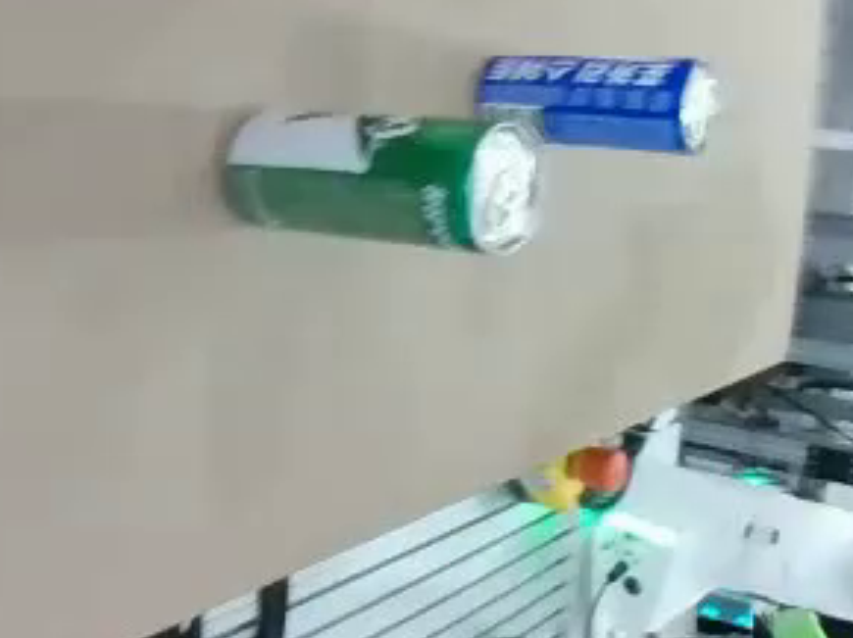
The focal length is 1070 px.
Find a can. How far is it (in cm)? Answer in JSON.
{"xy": [357, 177], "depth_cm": 40.6}
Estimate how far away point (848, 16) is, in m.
4.17
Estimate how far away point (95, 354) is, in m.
0.42
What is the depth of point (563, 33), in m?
0.66
